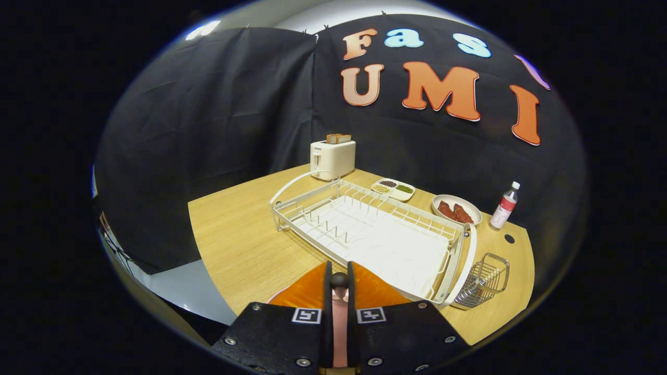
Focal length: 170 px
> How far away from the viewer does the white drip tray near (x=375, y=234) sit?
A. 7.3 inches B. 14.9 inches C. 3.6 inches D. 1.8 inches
B.
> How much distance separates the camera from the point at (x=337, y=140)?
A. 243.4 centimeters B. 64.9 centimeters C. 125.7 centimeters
B.
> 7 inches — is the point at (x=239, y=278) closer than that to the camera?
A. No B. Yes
A.
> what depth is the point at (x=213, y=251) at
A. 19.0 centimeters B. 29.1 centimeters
B.
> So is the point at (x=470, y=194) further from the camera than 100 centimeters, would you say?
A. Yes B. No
B.
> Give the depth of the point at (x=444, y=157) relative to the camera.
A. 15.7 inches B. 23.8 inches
B.
